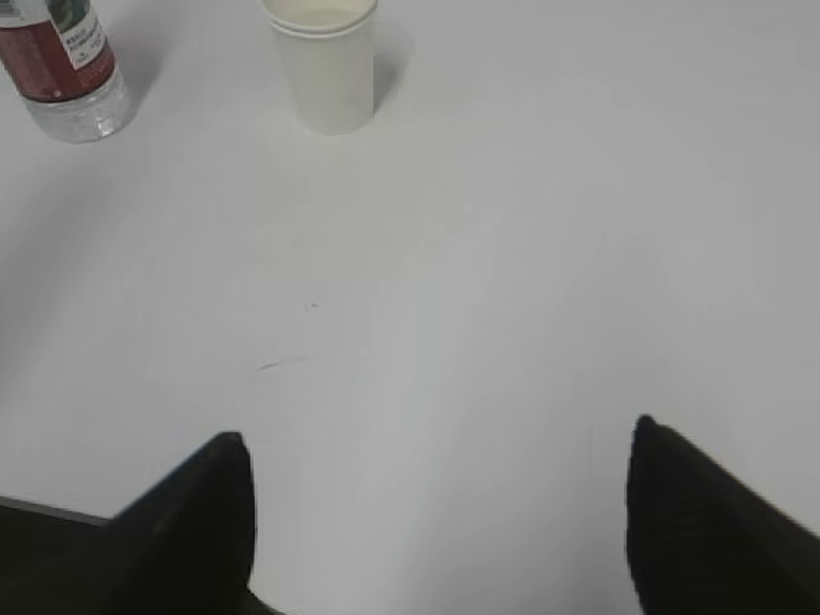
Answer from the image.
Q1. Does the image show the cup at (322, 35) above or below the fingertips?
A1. Above.

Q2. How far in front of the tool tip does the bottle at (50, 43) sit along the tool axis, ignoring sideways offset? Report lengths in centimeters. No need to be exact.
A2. 35 cm.

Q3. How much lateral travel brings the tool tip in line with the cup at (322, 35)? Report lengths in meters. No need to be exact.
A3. Left 0.06 m.

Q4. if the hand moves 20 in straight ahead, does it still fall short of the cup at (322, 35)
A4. No.

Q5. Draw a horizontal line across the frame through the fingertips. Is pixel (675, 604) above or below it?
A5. Below.

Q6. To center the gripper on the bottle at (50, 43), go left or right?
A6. Left.

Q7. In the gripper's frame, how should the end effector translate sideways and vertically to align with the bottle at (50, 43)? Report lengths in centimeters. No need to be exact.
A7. Left 22 cm, then up 5 cm.

